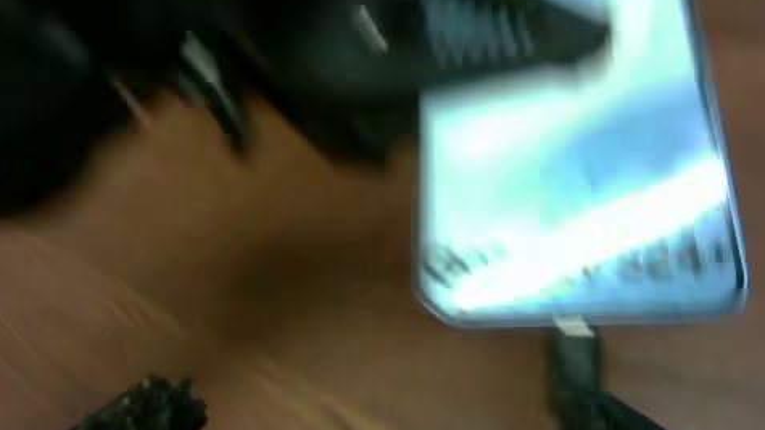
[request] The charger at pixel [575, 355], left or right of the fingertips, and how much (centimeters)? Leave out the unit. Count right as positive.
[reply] 4.9
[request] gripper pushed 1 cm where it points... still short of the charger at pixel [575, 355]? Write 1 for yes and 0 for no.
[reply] 1
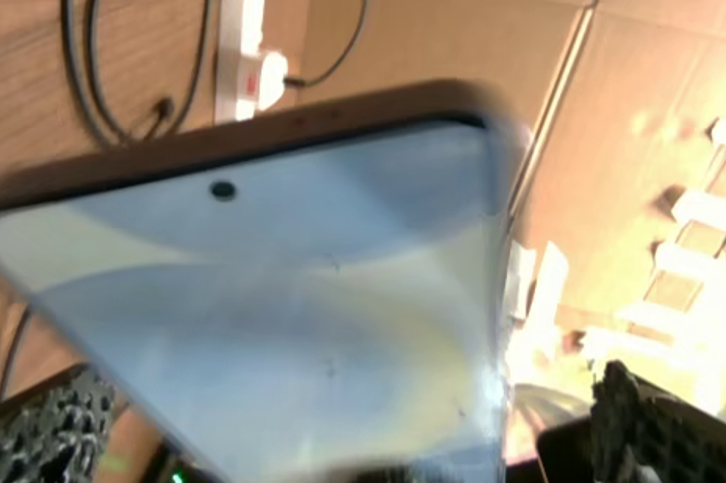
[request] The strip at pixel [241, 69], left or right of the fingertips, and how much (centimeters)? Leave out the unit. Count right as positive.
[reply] -11.0
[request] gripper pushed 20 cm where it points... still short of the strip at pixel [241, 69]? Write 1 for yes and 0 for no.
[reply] 1
